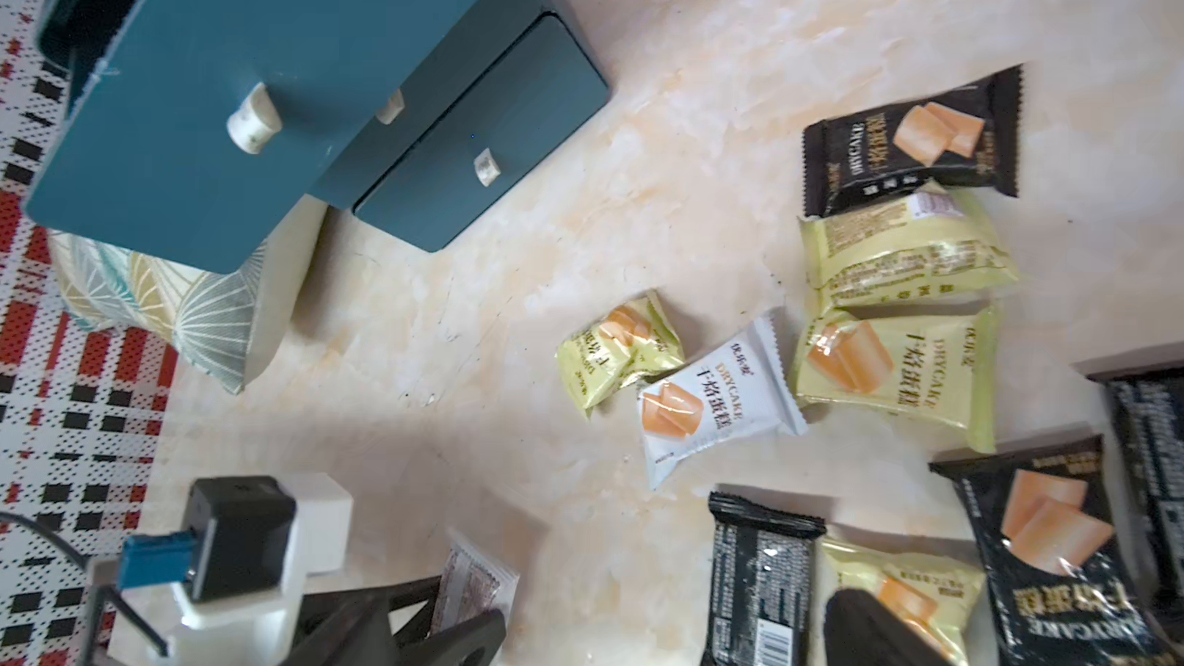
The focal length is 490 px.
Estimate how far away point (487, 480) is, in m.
0.328
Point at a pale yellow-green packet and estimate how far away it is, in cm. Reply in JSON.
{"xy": [913, 367], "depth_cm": 20.3}
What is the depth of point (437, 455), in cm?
35.6
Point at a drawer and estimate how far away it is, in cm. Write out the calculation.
Position in the image: (541, 92)
Edge pixels: (397, 236), (581, 51)
Size in pixels = √((581 − 397)² + (236 − 51)²) = 261 px
Actual size ≈ 18.0 cm
Depth = focal length × actual size / size in pixels = 490 × 18.0 / 261 = 33.8 cm
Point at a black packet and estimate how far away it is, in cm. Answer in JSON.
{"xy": [1089, 661], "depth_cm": 16.0}
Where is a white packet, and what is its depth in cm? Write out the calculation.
Position in the image: (727, 398)
Edge pixels: (642, 426), (782, 374)
Size in pixels = √((782 − 642)² + (426 − 374)²) = 149 px
Actual size ≈ 7.2 cm
Depth = focal length × actual size / size in pixels = 490 × 7.2 / 149 = 23.7 cm
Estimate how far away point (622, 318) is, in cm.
26.5
